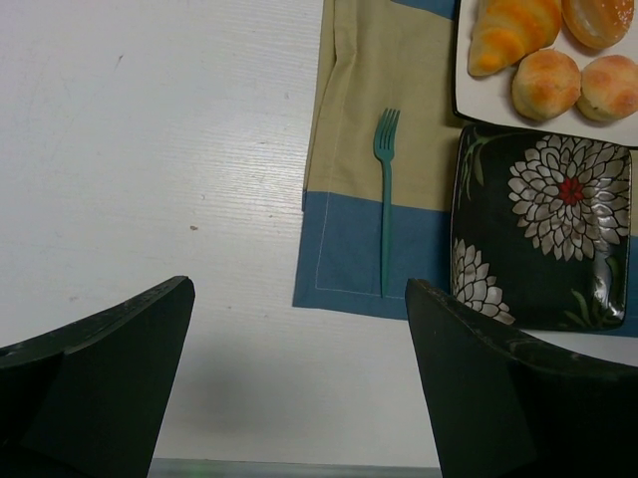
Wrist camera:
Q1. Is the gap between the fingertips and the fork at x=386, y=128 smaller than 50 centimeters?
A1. yes

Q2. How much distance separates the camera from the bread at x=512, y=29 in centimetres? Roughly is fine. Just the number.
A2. 36

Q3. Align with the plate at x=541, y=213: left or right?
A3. right

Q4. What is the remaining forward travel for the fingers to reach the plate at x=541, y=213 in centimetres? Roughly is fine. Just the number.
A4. 19

